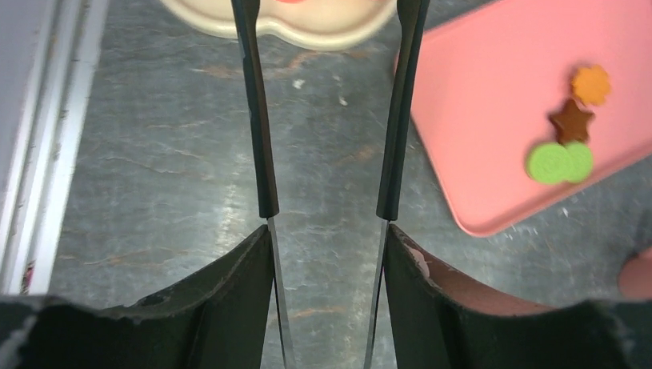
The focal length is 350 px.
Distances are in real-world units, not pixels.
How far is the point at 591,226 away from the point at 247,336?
447mm

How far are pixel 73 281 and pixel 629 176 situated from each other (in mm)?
615

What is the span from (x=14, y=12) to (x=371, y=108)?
34.5 centimetres

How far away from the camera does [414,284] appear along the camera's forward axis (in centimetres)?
8.9

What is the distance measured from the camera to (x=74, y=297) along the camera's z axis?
0.340 m

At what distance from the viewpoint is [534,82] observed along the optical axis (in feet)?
1.202

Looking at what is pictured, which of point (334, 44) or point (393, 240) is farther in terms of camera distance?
point (334, 44)

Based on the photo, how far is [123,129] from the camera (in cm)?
32.9

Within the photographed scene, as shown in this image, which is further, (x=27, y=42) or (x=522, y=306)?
(x=27, y=42)

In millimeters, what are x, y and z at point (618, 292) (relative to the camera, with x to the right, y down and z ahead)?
(356, 132, 409)

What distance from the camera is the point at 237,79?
33.6cm

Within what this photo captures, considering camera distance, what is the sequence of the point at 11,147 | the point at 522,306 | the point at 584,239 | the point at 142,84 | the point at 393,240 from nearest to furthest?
1. the point at 522,306
2. the point at 393,240
3. the point at 142,84
4. the point at 11,147
5. the point at 584,239

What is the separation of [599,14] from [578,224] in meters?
0.233

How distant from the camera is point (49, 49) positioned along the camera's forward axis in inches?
13.50

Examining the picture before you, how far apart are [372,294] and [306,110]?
0.675 feet

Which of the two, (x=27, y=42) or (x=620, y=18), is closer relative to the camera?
(x=27, y=42)

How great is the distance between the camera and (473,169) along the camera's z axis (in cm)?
37.0

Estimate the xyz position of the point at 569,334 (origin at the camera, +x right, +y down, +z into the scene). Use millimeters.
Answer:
(26, 16, 36)

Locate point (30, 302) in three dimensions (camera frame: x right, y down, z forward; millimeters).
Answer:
(-30, 12, 36)

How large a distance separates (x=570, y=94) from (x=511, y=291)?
0.231 metres

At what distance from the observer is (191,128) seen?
0.336m

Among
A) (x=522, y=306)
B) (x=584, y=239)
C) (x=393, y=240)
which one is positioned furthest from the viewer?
(x=584, y=239)

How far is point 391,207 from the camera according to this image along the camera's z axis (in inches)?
5.26
